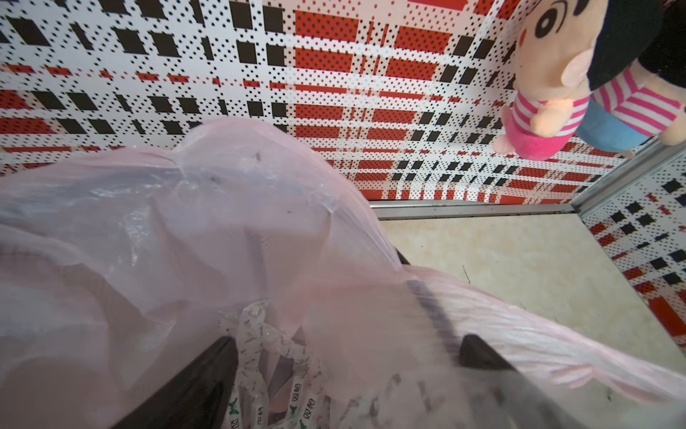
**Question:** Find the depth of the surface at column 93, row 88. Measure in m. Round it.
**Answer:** Close to 0.27 metres.

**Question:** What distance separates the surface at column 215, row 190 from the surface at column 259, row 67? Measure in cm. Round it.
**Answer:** I'd say 21 centimetres.

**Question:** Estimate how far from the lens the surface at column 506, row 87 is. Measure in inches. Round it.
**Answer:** Looks like 14 inches.

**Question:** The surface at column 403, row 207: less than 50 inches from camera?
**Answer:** yes

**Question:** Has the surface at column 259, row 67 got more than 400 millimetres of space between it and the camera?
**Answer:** no

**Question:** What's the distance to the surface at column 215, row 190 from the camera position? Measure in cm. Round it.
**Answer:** Around 13 centimetres.

